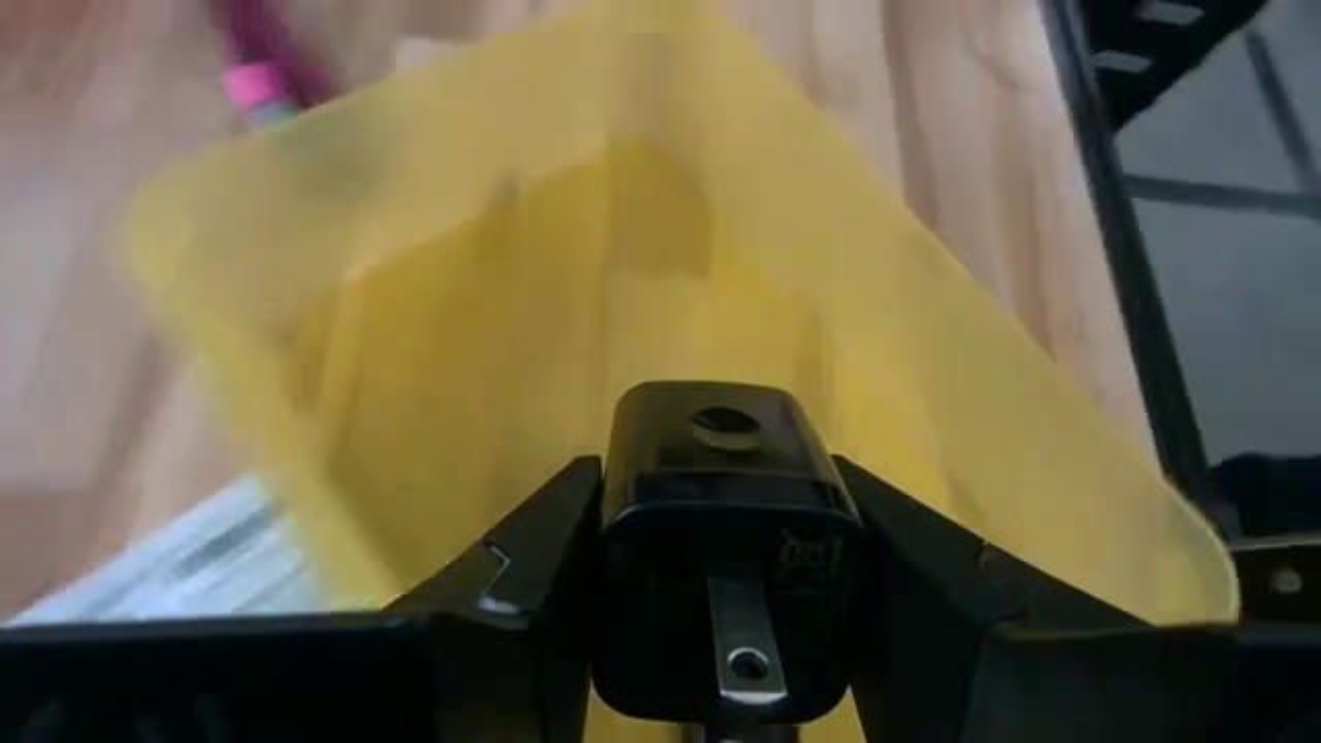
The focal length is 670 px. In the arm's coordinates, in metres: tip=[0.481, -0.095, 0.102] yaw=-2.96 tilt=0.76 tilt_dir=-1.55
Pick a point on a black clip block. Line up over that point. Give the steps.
Black clip block: at (723, 514)
Where the gripper would land: (726, 494)
Gap right in the image ≈ -0.008 m
Gap up in the image ≈ -0.010 m
Image right, in the arm's axes = (cos(yaw), sin(yaw)) = (cos(-2.96), sin(-2.96)) = (-0.984, -0.181)
Image up, in the arm's axes = (-sin(yaw), cos(yaw)) = (0.181, -0.984)
Move = gap right × image right + gap up × image up = -0.008 × (-0.984, -0.181) + (-0.010) × (0.181, -0.984) = (0.006, 0.011) m
Goal = tip + move = (0.481, -0.095) + (0.006, 0.011) = (0.487, -0.084) m
Distance to move = √(0.006² + 0.011²) = 0.013 m
Lined up before moving (within 0.02 m)? 0.013 < 0.02, so yes
